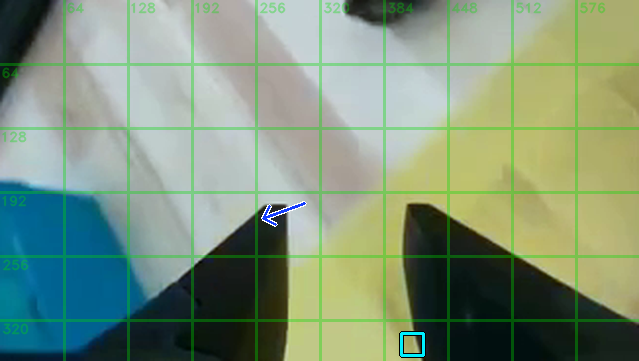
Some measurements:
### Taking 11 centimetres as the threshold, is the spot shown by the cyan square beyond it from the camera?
Yes.

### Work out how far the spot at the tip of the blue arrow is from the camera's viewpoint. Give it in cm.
From where the picture was taken, the spot at the tip of the blue arrow is about 10.0 centimetres away.

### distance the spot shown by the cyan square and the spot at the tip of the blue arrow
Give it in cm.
The 3D distance between the spot shown by the cyan square and the spot at the tip of the blue arrow comes to 18.5 centimetres.

